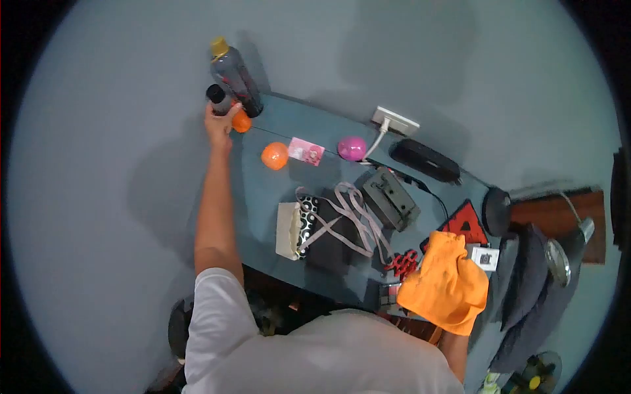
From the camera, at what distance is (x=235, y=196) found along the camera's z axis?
1.686ft

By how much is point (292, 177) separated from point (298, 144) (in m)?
0.090

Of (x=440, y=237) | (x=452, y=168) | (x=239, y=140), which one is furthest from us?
(x=239, y=140)

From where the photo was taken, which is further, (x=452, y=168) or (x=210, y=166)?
(x=452, y=168)

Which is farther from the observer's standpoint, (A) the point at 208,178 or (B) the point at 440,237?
(A) the point at 208,178

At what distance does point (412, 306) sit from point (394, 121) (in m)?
0.443

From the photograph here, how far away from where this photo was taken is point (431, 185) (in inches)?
20.88

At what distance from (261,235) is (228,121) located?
0.292m

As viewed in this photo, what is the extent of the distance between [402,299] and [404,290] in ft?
0.065

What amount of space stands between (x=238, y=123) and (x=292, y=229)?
1.046ft

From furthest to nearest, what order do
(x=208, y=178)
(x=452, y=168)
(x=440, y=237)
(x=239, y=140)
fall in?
(x=239, y=140), (x=452, y=168), (x=208, y=178), (x=440, y=237)

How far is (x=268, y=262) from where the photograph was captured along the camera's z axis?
499 millimetres

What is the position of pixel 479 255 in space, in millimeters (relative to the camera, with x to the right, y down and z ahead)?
(430, 151, 398)

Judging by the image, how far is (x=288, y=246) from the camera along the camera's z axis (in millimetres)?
431

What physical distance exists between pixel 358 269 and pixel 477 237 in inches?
16.23

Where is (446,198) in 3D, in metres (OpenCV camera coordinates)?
(0.400, 0.000, 0.544)

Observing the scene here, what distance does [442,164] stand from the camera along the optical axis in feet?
1.544

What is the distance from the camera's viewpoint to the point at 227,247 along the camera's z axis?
327 millimetres

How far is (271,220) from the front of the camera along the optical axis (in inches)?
20.02

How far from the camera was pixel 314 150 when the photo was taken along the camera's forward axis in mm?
528

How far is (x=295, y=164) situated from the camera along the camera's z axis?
0.523m

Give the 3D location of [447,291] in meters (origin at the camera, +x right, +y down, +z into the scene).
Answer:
(0.225, 0.161, 0.271)
